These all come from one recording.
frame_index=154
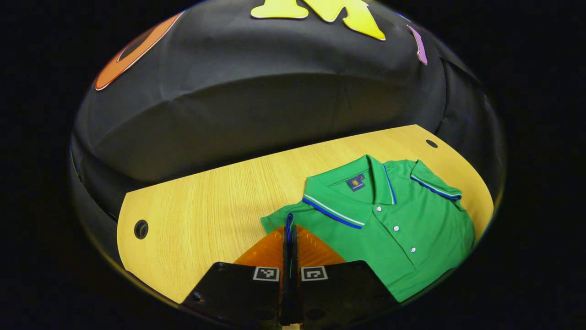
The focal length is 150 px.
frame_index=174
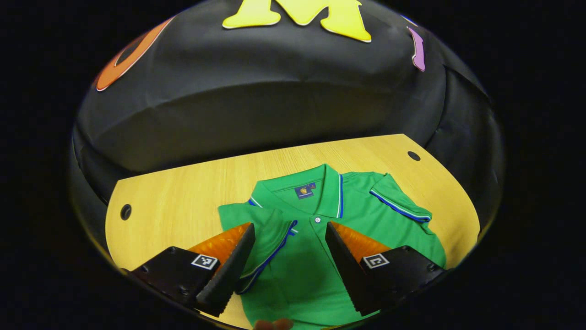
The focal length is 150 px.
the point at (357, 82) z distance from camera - 263 millimetres
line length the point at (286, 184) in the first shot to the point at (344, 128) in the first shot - 219 millimetres
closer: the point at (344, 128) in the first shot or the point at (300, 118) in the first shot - The point at (300, 118) in the first shot
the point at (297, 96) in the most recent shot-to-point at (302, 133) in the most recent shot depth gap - 77 millimetres
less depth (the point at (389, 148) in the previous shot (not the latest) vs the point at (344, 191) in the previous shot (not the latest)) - The point at (344, 191) in the previous shot (not the latest)
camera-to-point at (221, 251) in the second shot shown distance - 80 millimetres
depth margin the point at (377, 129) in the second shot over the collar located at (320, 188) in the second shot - 143 millimetres
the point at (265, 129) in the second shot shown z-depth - 300 millimetres
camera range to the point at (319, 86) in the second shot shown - 255 millimetres
